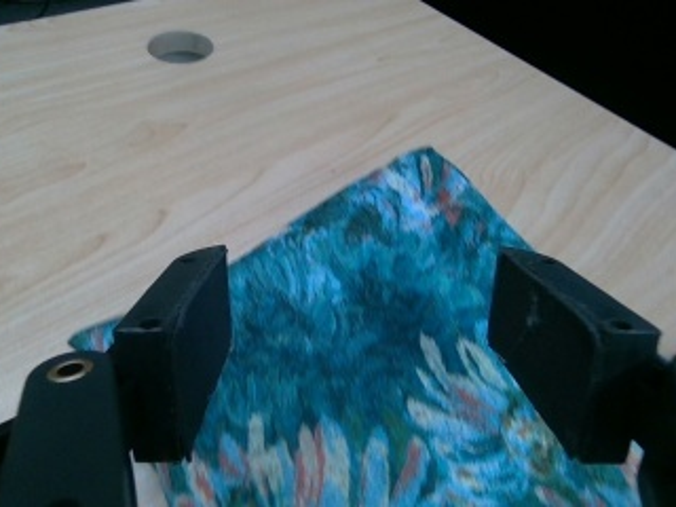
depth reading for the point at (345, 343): 19.3 cm
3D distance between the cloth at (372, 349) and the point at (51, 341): 13.8 cm
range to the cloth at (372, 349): 19.4 cm
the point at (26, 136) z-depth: 26.4 cm
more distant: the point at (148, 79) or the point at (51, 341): the point at (148, 79)
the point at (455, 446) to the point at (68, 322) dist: 17.1 cm
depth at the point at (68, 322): 19.7 cm
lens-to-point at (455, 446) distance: 17.8 cm
